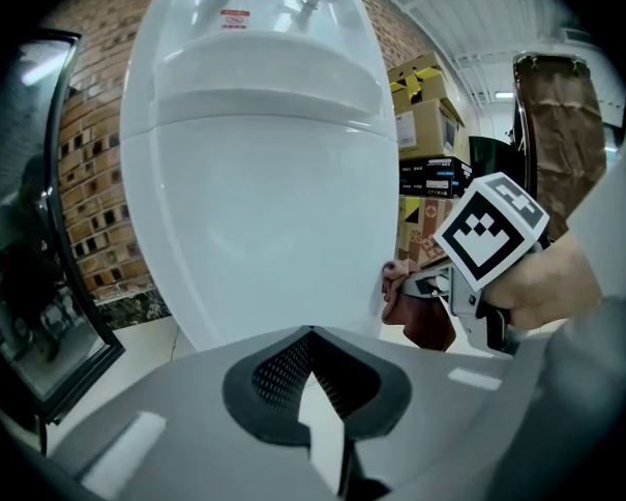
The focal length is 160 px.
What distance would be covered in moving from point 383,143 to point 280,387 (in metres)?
0.247

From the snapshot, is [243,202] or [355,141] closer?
[243,202]

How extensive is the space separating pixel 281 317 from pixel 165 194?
0.506ft

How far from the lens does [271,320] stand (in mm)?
156

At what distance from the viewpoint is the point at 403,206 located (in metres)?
0.480

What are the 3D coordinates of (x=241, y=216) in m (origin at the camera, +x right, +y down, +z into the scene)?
(-0.054, -0.025, 0.110)

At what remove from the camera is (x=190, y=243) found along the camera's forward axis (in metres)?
0.097

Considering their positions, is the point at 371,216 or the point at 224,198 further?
the point at 371,216

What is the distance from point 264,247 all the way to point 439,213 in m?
0.491

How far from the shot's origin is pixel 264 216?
119 mm

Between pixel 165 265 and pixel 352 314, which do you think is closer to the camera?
pixel 165 265

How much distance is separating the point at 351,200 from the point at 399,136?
2.158ft

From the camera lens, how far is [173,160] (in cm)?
7.4

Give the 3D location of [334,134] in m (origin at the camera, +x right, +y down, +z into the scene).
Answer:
(0.021, -0.109, 0.125)

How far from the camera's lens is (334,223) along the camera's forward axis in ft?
0.515

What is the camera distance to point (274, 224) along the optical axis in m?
0.126

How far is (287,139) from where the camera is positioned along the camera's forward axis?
0.107 meters

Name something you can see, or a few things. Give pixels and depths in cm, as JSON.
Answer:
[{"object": "cloth", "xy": [405, 302], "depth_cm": 21.0}]
